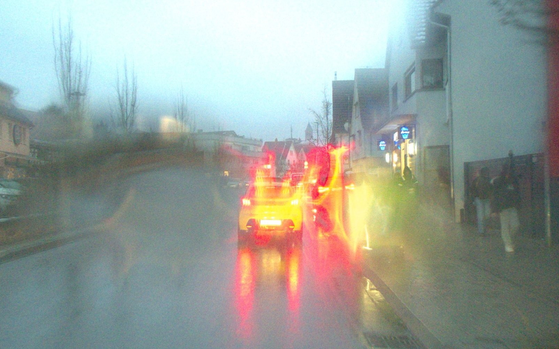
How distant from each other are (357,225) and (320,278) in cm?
259

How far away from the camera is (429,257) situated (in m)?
10.5

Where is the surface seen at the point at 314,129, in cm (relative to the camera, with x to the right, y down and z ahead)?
(193, -234, 3080)

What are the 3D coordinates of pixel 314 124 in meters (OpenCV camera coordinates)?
(1.95, -2.64, 30.89)

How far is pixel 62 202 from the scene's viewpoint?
1665 centimetres

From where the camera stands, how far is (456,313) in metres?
6.33

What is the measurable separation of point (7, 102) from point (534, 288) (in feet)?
172

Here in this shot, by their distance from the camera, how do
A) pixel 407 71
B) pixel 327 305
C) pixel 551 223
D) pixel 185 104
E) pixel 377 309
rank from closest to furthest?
pixel 327 305 < pixel 377 309 < pixel 551 223 < pixel 407 71 < pixel 185 104

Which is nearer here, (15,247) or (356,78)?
(15,247)

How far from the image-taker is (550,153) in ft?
37.6

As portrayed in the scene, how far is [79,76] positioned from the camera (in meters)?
18.8

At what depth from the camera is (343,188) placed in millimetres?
25461

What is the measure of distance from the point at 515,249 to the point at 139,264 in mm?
7146

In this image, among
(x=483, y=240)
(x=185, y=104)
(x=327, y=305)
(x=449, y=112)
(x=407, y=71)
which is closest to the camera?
(x=327, y=305)

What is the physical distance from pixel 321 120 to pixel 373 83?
16.8 metres

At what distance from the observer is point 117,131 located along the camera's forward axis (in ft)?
80.4

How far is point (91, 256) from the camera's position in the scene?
1116 cm

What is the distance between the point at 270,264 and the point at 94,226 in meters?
5.74

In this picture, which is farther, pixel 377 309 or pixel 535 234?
pixel 535 234

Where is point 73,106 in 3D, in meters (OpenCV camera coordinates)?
(-6.72, -2.10, 18.56)

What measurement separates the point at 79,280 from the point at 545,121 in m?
9.38

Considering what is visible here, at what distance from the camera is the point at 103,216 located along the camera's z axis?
59.5 feet

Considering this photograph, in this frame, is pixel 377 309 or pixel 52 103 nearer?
pixel 377 309
